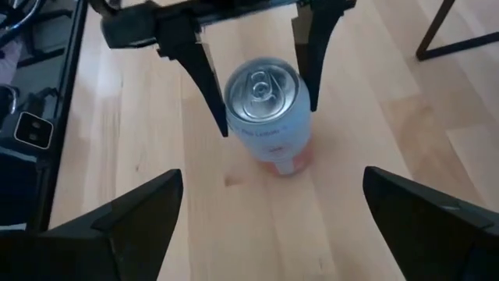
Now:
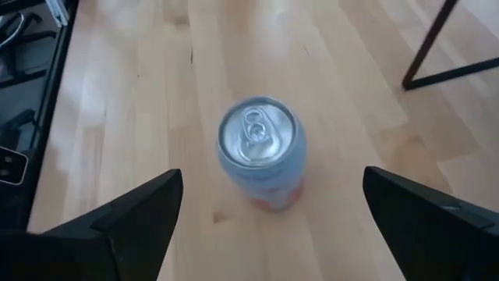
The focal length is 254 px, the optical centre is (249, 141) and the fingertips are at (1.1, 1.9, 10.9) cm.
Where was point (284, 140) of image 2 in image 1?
[287, 98]
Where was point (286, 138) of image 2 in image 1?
[289, 96]
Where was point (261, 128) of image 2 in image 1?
[265, 87]
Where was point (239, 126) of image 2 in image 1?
[245, 86]
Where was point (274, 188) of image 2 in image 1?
[277, 145]
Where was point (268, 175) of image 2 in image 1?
[271, 131]
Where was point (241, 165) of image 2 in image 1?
[245, 121]
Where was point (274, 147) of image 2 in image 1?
[277, 104]
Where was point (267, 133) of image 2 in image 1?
[270, 92]
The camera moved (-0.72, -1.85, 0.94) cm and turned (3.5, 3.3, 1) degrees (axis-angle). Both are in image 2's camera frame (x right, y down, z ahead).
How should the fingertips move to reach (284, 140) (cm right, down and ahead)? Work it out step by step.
Match in image 1: (287, 98)
Lens distortion: small
Without the rotation = (287, 98) rotated by (-3.5, -3.3, -1) degrees = (271, 114)
Disparity in y = 114 − 140 = -26 px
Pixels from centre = 114 − 141 = -27 px
Depth = (focal length × move down − pixels from centre × move ahead) ÷ disparity = (254 × (-1.85) − (-27) × 0.94) ÷ (-26) = (-469.9 − (-25.38)) ÷ (-26) = -444.52 ÷ (-26) = 17.1 cm
Right of the camera = (x − centre x) × depth ÷ focal length = (284 − 249) × 17.1 ÷ 254 = 2.4 cm
Down from the camera = (y − centre y) × depth ÷ focal length = (140 − 141) × 17.1 ÷ 254 = -0.1 cm
Offset = (right, down, depth) − fingertips = (2.4, -0.1, 17.1) − (1.1, 1.9, 10.9) = (1.3, -2.0, 6.2) cm
If I closed now, would that point be between the fingertips? no
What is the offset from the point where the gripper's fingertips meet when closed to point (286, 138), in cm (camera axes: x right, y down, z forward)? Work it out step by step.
Match in image 1: (289, 96)
Lens distortion: small
Without the rotation = (289, 96) rotated by (-3.5, -3.3, -1) degrees = (273, 112)
Disparity in y = 112 − 138 = -26 px
Pixels from centre = 112 − 141 = -29 px
Depth = (focal length × move down − pixels from centre × move ahead) ÷ disparity = (254 × (-1.85) − (-29) × 0.94) ÷ (-26) = (-469.9 − (-27.26)) ÷ (-26) = -442.64 ÷ (-26) = 17.0 cm
Right of the camera = (x − centre x) × depth ÷ focal length = (286 − 249) × 17.0 ÷ 254 = 2.5 cm
Down from the camera = (y − centre y) × depth ÷ focal length = (138 − 141) × 17.0 ÷ 254 = -0.2 cm
Offset = (right, down, depth) − fingertips = (2.5, -0.2, 17.0) − (1.1, 1.9, 10.9) = (1.4, -2.1, 6.1) cm
If I closed now, would that point be between the fingertips? no
